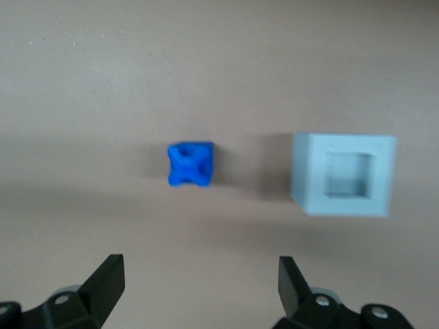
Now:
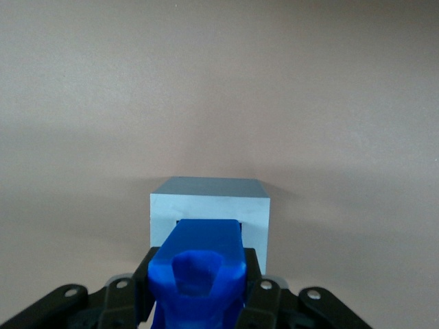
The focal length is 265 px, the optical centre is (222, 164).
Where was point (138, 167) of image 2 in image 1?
[269, 127]
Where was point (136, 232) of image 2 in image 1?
[265, 177]
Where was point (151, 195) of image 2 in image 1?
[313, 136]
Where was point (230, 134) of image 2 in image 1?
[340, 100]
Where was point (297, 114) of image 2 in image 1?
[391, 84]
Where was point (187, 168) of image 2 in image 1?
[306, 127]
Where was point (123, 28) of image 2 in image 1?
[261, 20]
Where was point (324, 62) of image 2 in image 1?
[413, 43]
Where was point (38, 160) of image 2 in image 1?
[191, 122]
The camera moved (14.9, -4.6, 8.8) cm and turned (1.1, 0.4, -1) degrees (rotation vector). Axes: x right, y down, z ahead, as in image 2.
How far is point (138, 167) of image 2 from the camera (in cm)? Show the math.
Same point in image 1: (269, 127)
Lens distortion: small
With the camera's turn undone = (269, 127) rotated by (-1.1, -0.4, 1) degrees = (268, 133)
Parallax in x = 268 − 138 = 130 px
Pixels from centre = 268 − 222 = 46 px
Depth = (focal length × move right − pixels from centre × move ahead) ÷ parallax = (265 × 14.9 − 46 × 8.8) ÷ 130 = (3948.5 − 404.8) ÷ 130 = 3543.7 ÷ 130 = 27.3 cm
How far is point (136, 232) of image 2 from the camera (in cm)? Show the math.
Same point in image 1: (265, 177)
Lens distortion: small
With the camera's turn undone = (265, 177) rotated by (-1.1, -0.4, 1) degrees = (263, 183)
Parallax in x = 263 − 136 = 127 px
Pixels from centre = 263 − 222 = 41 px
Depth = (focal length × move right − pixels from centre × move ahead) ÷ parallax = (265 × 14.9 − 41 × 8.8) ÷ 127 = (3948.5 − 360.8) ÷ 127 = 3587.7 ÷ 127 = 28.2 cm
